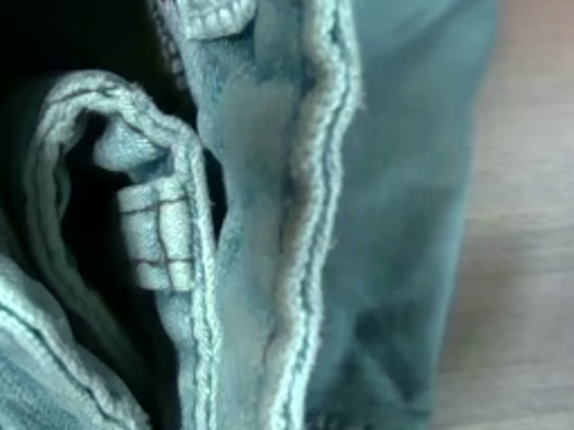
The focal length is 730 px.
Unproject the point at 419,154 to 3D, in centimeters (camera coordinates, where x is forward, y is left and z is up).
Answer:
(29.9, -5.1, 2.4)

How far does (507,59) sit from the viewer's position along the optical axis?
308 millimetres

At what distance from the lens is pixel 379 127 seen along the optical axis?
29.3 cm

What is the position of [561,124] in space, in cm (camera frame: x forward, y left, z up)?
(31.8, -11.2, 3.6)

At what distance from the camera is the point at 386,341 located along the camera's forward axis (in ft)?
0.985

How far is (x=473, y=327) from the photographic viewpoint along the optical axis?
0.314 m

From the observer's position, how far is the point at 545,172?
31.7cm

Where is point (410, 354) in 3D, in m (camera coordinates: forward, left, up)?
(0.304, -0.050, -0.058)

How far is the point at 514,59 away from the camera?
308 mm

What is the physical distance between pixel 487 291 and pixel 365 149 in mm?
82

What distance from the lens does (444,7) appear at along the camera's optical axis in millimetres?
297

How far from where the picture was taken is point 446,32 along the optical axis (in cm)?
29.8

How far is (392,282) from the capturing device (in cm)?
29.9

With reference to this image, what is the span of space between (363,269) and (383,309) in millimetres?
19
